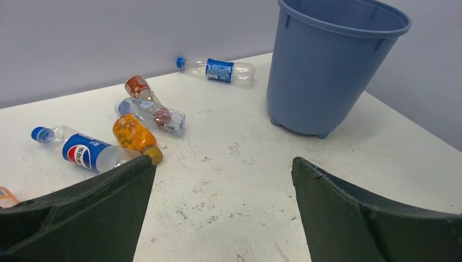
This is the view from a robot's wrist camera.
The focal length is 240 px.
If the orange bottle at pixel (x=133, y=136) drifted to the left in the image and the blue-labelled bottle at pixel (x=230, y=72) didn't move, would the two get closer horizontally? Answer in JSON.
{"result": "no"}
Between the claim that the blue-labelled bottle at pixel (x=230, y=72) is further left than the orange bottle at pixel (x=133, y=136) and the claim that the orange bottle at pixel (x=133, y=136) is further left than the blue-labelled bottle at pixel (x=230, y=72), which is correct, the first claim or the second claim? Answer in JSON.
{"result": "the second claim"}
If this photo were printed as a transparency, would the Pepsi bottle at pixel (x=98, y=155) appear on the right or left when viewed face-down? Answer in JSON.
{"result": "right"}
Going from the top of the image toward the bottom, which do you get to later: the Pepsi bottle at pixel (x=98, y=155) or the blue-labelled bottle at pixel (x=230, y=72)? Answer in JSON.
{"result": "the Pepsi bottle"}
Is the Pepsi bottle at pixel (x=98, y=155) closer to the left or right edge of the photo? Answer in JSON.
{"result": "left"}
